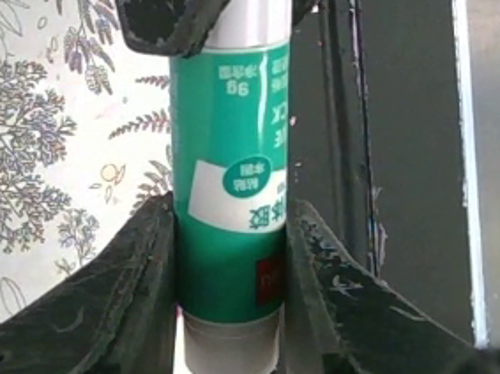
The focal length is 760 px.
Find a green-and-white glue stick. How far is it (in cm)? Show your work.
Position in the image: (230, 82)
Edges: (173, 169), (286, 172)
Size in pixels = sqrt((286 - 173)^2 + (172 - 169)^2) = 113 px
Physical size ≈ 1.8 cm
Depth = focal length * physical size / size in pixels = 760 * 1.8 / 113 = 12.1 cm
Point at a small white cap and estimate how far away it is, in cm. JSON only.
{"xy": [230, 350], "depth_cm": 13.0}
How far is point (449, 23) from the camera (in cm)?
40.5
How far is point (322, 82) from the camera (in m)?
0.379
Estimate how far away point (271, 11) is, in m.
0.113
